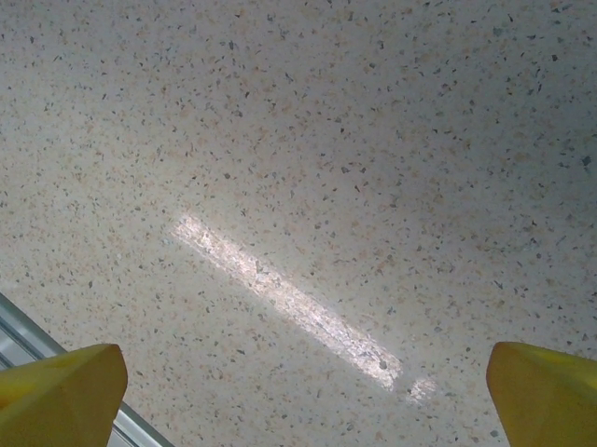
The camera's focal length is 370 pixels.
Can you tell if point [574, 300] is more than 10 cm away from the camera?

yes

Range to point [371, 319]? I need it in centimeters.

about 20 cm

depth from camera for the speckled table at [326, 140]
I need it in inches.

about 8 in

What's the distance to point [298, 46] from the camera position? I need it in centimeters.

about 20 cm

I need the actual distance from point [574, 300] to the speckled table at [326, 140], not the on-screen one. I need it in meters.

about 0.14 m

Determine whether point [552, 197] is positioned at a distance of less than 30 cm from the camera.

yes

